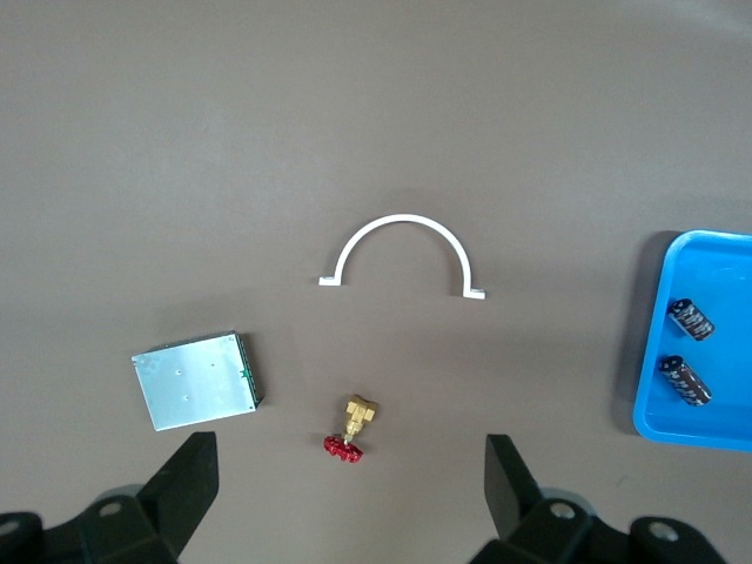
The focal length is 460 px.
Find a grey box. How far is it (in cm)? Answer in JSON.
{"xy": [196, 381], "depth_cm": 54.7}
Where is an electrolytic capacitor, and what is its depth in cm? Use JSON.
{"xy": [679, 375], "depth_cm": 54.6}
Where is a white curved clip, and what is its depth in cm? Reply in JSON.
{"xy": [401, 217], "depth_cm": 53.2}
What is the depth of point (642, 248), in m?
0.555
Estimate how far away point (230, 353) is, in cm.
54.2
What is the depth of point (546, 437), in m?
0.591
